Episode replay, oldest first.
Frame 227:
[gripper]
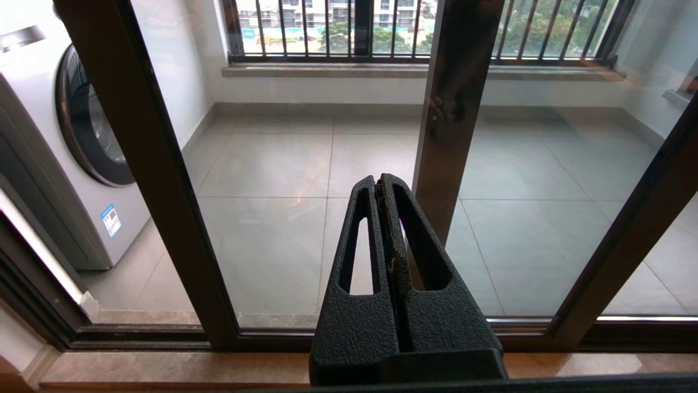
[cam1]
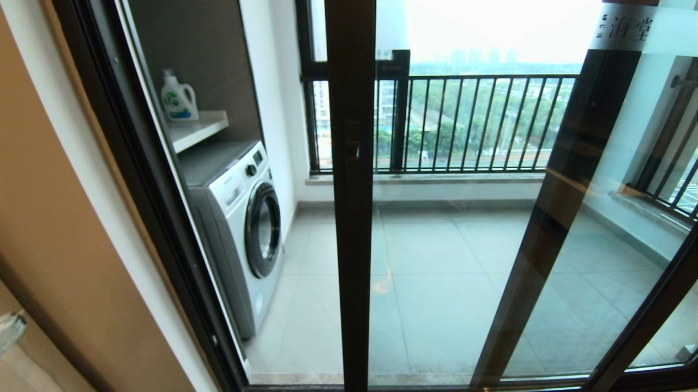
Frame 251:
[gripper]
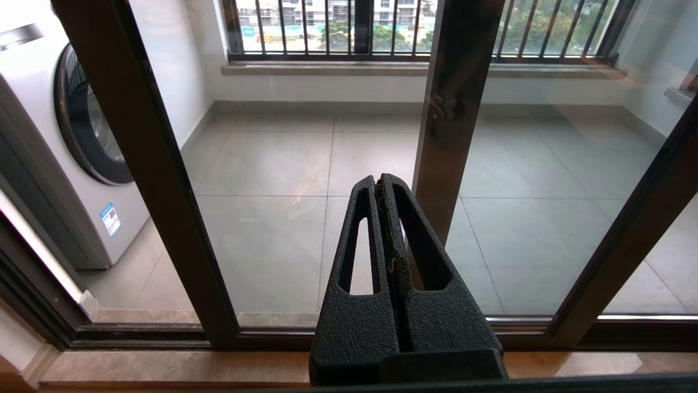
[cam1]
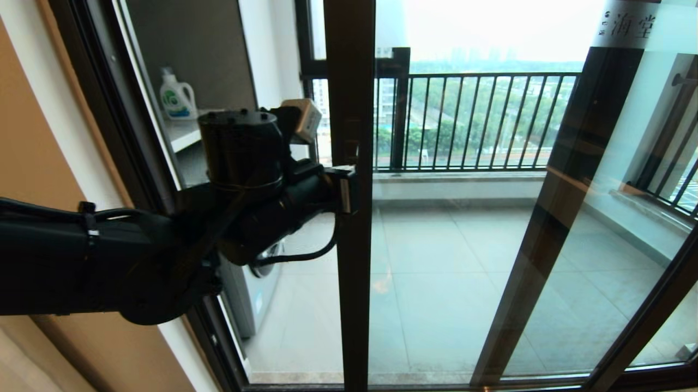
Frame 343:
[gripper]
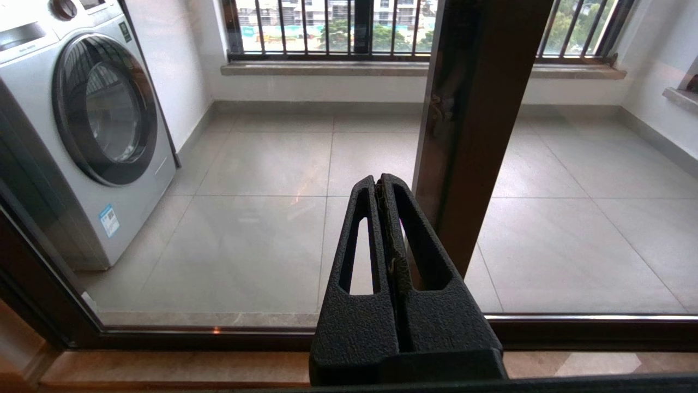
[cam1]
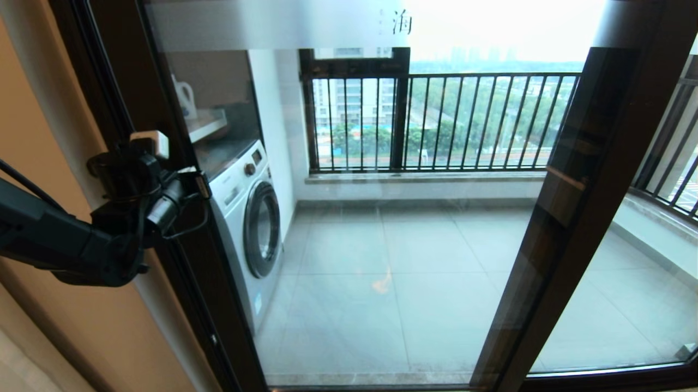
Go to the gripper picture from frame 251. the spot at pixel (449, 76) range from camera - 0.479 m.
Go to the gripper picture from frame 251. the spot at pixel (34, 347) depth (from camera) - 0.938 m.
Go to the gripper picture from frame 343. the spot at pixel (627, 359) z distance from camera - 0.911 m.
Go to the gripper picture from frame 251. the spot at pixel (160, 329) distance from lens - 1.039 m.
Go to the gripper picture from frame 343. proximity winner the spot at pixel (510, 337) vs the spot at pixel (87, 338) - The spot at pixel (510, 337).
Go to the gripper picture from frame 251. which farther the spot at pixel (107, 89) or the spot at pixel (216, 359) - The spot at pixel (216, 359).
